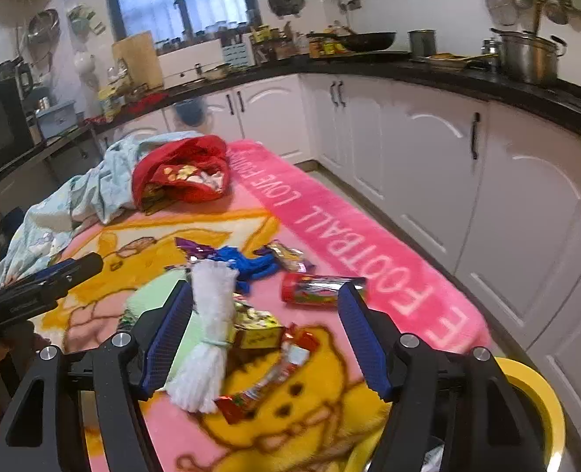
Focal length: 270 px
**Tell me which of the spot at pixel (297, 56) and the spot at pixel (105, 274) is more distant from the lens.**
The spot at pixel (297, 56)

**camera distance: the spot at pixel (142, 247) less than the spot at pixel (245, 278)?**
Nope

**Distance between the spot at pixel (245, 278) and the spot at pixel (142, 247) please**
9 inches

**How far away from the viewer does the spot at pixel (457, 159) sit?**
25 inches

